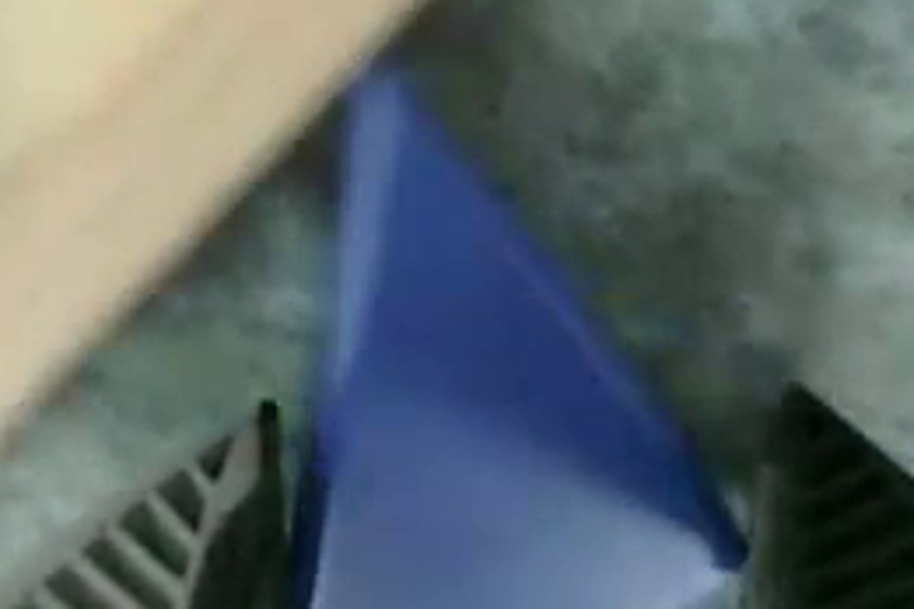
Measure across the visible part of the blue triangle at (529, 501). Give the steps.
Physical span ≈ 3.2 cm
Endpoints: (312, 475), (732, 527)
Apparent span = √((732 - 312)² + (527 - 475)²) = 423 px
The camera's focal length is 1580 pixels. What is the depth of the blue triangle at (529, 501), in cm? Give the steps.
Depth = focal length × physical span / apparent span = 1580 × 3.2 / 423 = 12.0 cm
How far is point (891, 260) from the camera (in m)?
0.113
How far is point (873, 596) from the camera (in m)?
0.100
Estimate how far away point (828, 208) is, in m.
0.111
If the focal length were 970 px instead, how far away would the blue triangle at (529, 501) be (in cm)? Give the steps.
Depth = focal length × physical span / apparent span = 970 × 3.2 / 423 = 7.3 cm
